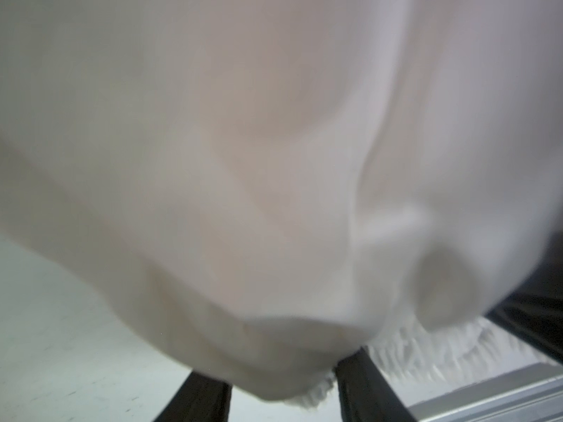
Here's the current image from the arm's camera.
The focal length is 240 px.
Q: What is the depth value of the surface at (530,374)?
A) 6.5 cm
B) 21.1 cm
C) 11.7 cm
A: C
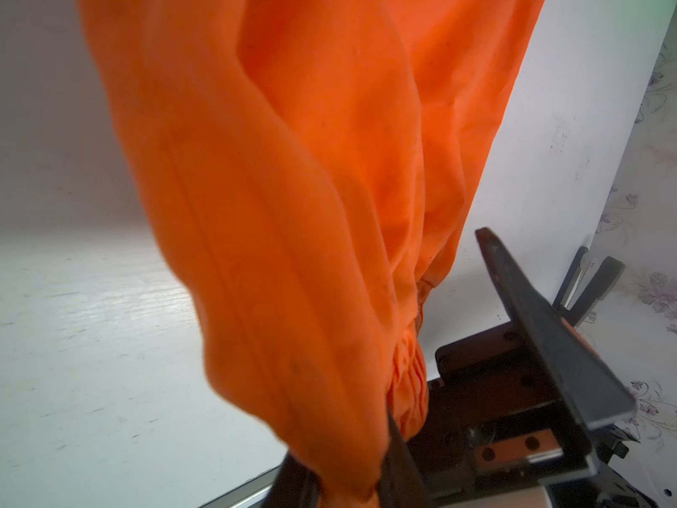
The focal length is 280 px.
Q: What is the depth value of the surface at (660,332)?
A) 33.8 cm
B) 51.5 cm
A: B
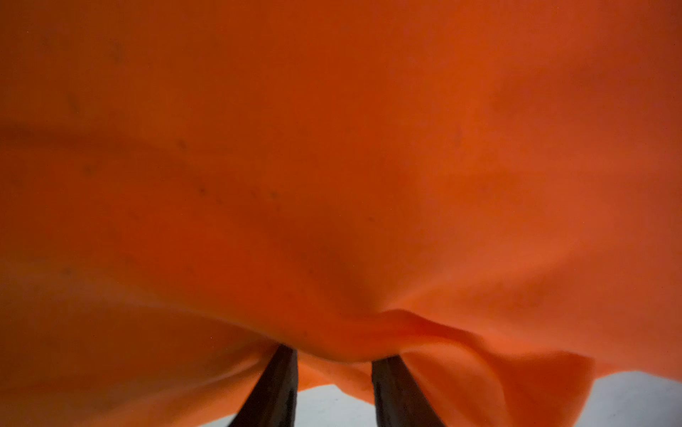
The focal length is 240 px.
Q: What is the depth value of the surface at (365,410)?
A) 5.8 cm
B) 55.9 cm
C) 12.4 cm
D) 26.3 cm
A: C
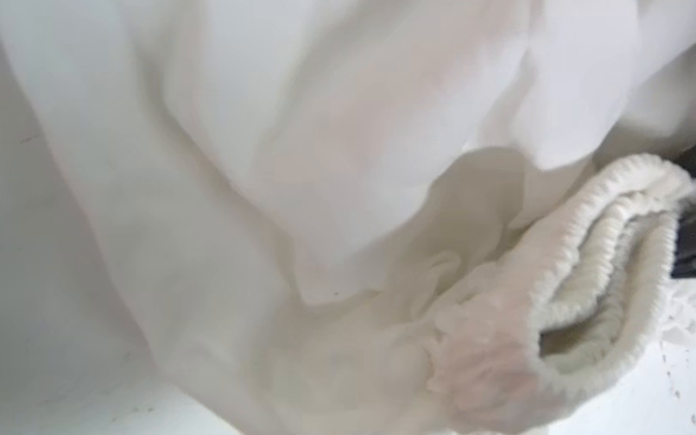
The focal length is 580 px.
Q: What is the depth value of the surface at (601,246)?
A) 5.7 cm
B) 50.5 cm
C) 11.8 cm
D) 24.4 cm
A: C
